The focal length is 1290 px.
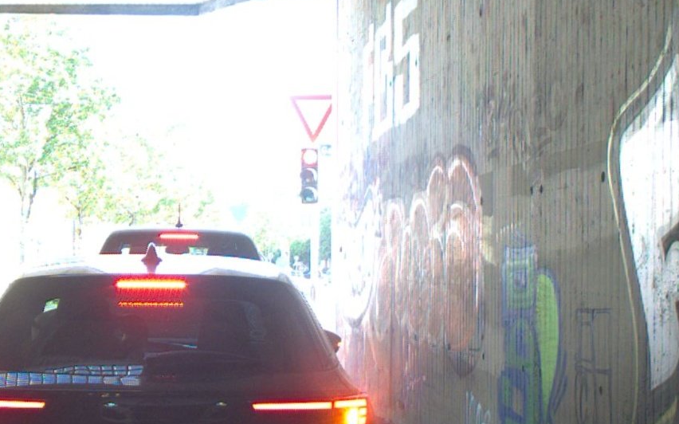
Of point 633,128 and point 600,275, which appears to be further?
point 600,275

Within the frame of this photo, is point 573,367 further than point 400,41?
No

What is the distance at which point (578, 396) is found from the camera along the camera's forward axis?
274 inches

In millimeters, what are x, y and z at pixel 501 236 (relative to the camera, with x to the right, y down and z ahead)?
(1043, 151, 8506)

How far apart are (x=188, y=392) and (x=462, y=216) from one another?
5.44m

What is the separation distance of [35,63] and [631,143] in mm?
50421

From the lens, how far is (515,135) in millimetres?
8208

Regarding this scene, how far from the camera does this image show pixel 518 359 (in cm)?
806

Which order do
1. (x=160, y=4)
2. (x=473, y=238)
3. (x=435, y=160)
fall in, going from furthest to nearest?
(x=160, y=4) → (x=435, y=160) → (x=473, y=238)

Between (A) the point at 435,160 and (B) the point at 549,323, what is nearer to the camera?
(B) the point at 549,323

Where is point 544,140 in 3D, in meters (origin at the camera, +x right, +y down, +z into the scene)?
(1.17, -0.39, 7.58)

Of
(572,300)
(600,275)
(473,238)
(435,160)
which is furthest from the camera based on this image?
(435,160)

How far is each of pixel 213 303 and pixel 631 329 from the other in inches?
96.3

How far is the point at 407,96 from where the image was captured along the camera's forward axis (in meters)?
11.7

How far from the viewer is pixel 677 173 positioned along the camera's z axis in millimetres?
5730

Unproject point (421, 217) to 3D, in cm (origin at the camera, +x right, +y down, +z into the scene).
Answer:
(69, 4, 1100)

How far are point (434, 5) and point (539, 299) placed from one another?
3.56 m

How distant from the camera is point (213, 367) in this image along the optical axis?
14.4 ft

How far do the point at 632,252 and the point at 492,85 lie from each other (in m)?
2.70

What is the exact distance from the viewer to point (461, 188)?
31.4 feet

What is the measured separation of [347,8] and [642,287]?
9.61 meters

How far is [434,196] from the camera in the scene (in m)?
10.5

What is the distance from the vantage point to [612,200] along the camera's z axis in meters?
6.51
